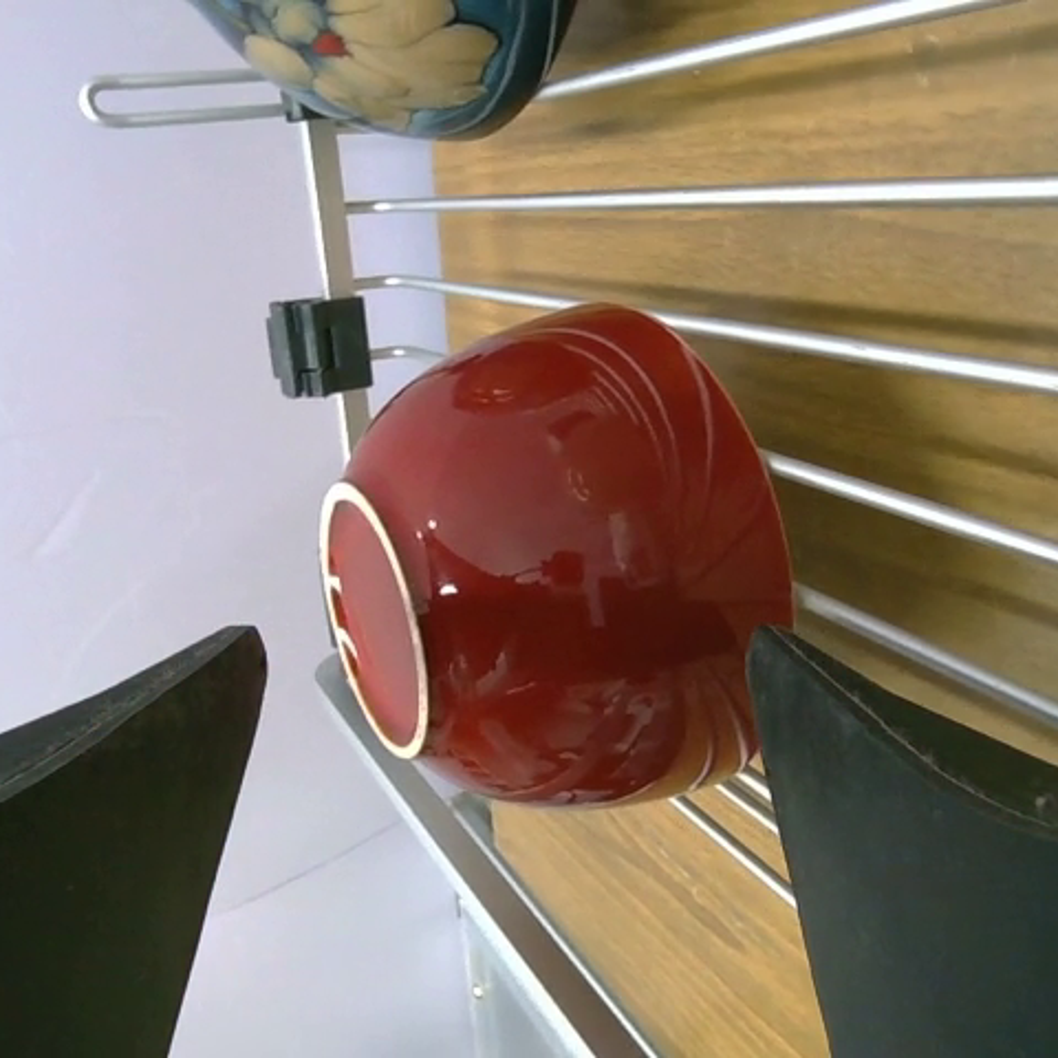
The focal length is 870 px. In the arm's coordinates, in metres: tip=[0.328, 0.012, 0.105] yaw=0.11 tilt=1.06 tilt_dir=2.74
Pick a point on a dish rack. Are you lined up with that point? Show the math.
Dish rack: pixel (569, 1001)
Going straight down, the gripper lands at: (526, 640)
Gap right in the picture ≈ 0.012 m
Gap up in the picture ≈ -0.083 m
Picture right, in the arm's axes = (cos(yaw), sin(yaw)) = (cos(0.11), sin(0.11)) = (0.994, 0.110)
Picture up, in the arm's axes = (-sin(yaw), cos(yaw)) = (-0.110, 0.994)
Move = gap right × picture right + gap up × picture up = 0.012 × (0.994, 0.110) + (-0.083) × (-0.110, 0.994) = (0.021, -0.081) m
Goal = tip + move = (0.328, 0.012) + (0.021, -0.081) = (0.349, -0.069) m
Distance to move = √(0.021² + (-0.081)²) = 0.084 m
Lined up (within 0.02 m)? 0.084 ≥ 0.02, so no
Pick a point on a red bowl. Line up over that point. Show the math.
Red bowl: pixel (556, 549)
Going straight down, the gripper lands at: (526, 640)
Gap right in the picture ≈ -0.002 m
Gap up in the picture ≈ 0.014 m
Picture right, in the arm's axes = (cos(yaw), sin(yaw)) = (cos(0.11), sin(0.11)) = (0.994, 0.110)
Picture up, in the arm's axes = (-sin(yaw), cos(yaw)) = (-0.110, 0.994)
Move = gap right × picture right + gap up × picture up = -0.002 × (0.994, 0.110) + 0.014 × (-0.110, 0.994) = (-0.004, 0.014) m
Goal = tip + move = (0.328, 0.012) + (-0.004, 0.014) = (0.324, 0.026) m
Distance to move = √((-0.004)² + 0.014²) = 0.015 m
Lined up to begin with (within 0.02 m)? 0.015 < 0.02, so yes
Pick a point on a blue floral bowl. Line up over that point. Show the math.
Blue floral bowl: pixel (408, 67)
Going straight down, the gripper lands at: (526, 640)
Gap right in the picture ≈ -0.072 m
Gap up in the picture ≈ 0.094 m
Picture right, in the arm's axes = (cos(yaw), sin(yaw)) = (cos(0.11), sin(0.11)) = (0.994, 0.110)
Picture up, in the arm's axes = (-sin(yaw), cos(yaw)) = (-0.110, 0.994)
Move = gap right × picture right + gap up × picture up = -0.072 × (0.994, 0.110) + 0.094 × (-0.110, 0.994) = (-0.082, 0.086) m
Goal = tip + move = (0.328, 0.012) + (-0.082, 0.086) = (0.246, 0.098) m
Distance to move = √((-0.082)² + 0.086²) = 0.119 m
Lined up to begin with (within 0.02 m)? 0.119 ≥ 0.02, so no
